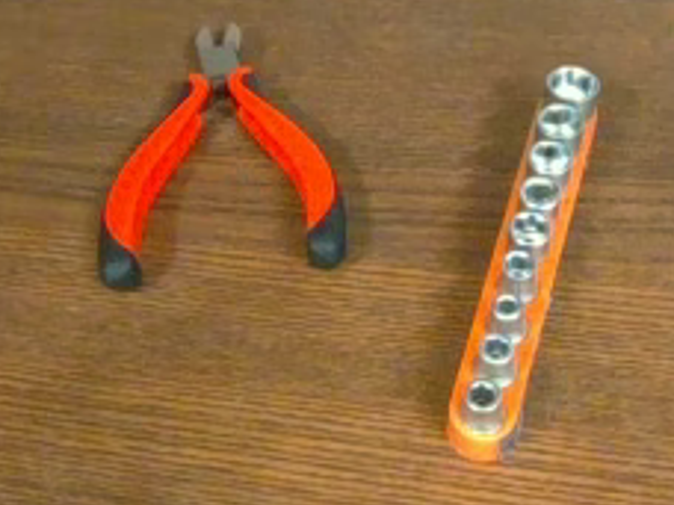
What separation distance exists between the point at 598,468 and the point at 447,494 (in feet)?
0.121

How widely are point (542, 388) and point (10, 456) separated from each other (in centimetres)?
13.7

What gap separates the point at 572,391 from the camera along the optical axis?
9.78 inches

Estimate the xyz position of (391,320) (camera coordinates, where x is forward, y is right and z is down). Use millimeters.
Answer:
(265, 15, 18)

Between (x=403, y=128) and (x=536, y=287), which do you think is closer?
(x=536, y=287)

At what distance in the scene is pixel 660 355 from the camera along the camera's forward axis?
0.252 metres

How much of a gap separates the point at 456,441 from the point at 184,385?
7.3 cm

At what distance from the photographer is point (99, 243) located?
28.5 cm

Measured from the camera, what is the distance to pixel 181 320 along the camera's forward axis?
10.66 inches

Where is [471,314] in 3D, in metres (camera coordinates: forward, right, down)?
(0.264, 0.036, 0.016)

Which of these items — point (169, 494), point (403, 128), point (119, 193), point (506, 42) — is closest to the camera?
point (169, 494)

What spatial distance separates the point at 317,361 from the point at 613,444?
3.04 inches

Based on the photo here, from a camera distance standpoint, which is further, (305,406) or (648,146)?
(648,146)

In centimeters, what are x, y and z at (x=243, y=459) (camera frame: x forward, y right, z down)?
(24.5, -2.3, 5.1)

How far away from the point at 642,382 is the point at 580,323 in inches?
0.88

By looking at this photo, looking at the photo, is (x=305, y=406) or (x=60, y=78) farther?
(x=60, y=78)

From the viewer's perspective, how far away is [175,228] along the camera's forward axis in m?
0.290

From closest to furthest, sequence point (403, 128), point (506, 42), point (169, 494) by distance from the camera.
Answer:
1. point (169, 494)
2. point (403, 128)
3. point (506, 42)

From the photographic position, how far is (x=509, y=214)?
0.269 meters

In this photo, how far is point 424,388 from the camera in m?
0.252

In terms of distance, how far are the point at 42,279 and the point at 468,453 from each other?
133 millimetres

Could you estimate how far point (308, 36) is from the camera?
33.8 cm

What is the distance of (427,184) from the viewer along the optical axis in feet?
0.960
